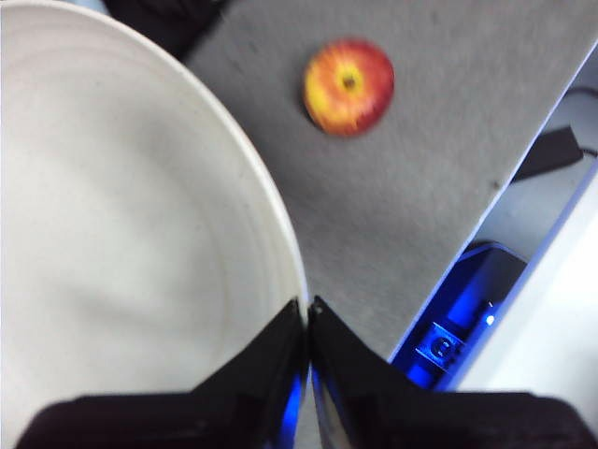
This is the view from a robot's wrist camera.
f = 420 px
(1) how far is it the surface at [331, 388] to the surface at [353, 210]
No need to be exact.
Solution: 28 cm
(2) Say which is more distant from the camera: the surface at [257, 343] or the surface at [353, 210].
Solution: the surface at [353, 210]
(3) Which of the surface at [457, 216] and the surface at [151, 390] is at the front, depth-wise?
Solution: the surface at [151, 390]
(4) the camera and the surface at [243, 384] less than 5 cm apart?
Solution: no
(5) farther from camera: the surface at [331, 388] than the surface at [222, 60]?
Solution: no
